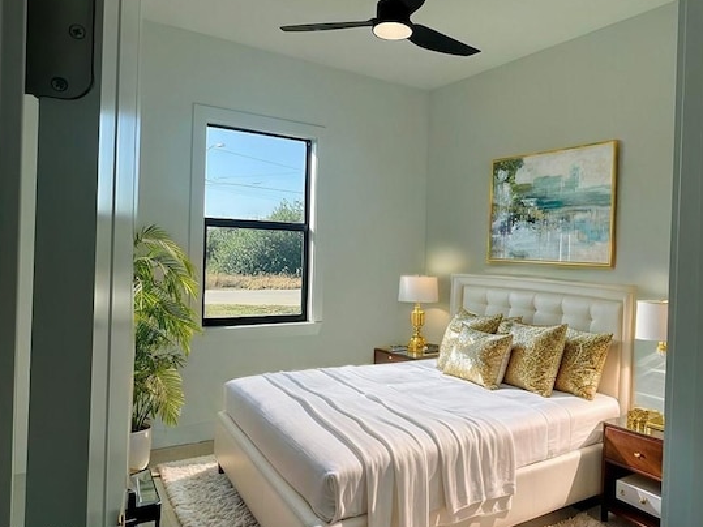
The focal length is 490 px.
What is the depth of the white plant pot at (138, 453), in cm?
293.2
